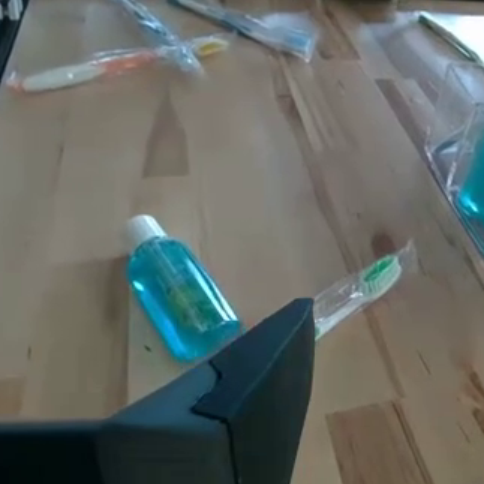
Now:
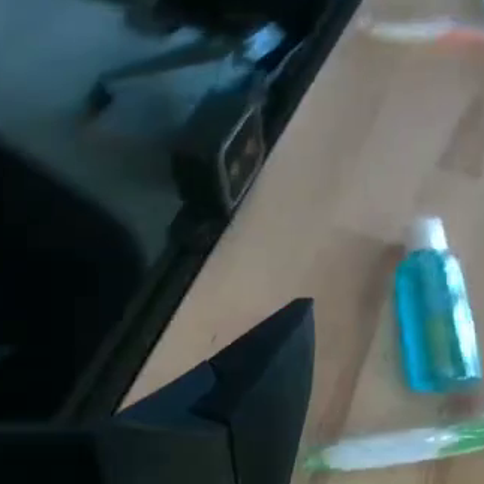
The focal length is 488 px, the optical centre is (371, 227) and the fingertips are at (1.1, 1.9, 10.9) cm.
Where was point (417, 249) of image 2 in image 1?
[138, 246]
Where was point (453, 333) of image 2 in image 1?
[199, 295]
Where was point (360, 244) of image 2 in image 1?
[86, 268]
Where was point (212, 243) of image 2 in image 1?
out of view
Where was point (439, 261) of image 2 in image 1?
[163, 244]
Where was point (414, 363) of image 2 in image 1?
[173, 335]
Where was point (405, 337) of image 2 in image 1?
[156, 320]
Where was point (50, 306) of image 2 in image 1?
out of view
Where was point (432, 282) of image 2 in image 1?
[162, 265]
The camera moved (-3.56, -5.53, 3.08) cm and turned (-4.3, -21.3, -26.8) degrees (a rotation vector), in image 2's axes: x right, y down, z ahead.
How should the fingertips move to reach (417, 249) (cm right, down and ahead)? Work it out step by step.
Match in image 1: (138, 246)
Lens distortion: small
With the camera's turn undone = (138, 246) rotated by (4.3, 21.3, 26.8) degrees = (351, 152)
Disparity in y = 152 - 249 = -97 px
Pixels from centre = 152 - 227 = -75 px
Depth = (focal length · move down - pixels from centre · move ahead) / disparity = (488 · (-5.53) - (-75) · 3.08) / (-97) = (-2698.64 - (-231)) / (-97) = -2467.64 / (-97) = 25.4 cm
Right of the camera = (x - centre x) · depth / focal length = (417 - 371) · 25.4 / 488 = 2.4 cm
Down from the camera = (y - centre y) · depth / focal length = (249 - 227) · 25.4 / 488 = 1.1 cm
Offset = (right, down, depth) - fingertips = (2.4, 1.1, 25.4) - (1.1, 1.9, 10.9) = (1.3, -0.8, 14.5) cm
Is that point where the fingertips would close? no
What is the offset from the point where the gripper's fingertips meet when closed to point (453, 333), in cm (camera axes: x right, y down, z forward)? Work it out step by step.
Match in image 1: (199, 295)
Lens distortion: small
With the camera's turn undone = (199, 295) rotated by (4.3, 21.3, 26.8) degrees = (378, 217)
Disparity in y = 217 - 333 = -116 px
Pixels from centre = 217 - 227 = -10 px
Depth = (focal length · move down - pixels from centre · move ahead) / disparity = (488 · (-5.53) - (-10) · 3.08) / (-116) = (-2698.64 - (-30.8)) / (-116) = -2667.84 / (-116) = 23.0 cm
Right of the camera = (x - centre x) · depth / focal length = (453 - 371) · 23.0 / 488 = 3.9 cm
Down from the camera = (y - centre y) · depth / focal length = (333 - 227) · 23.0 / 488 = 5.0 cm
Offset = (right, down, depth) - fingertips = (3.9, 5.0, 23.0) - (1.1, 1.9, 10.9) = (2.8, 3.1, 12.1) cm
Is that point where the fingertips would close? no
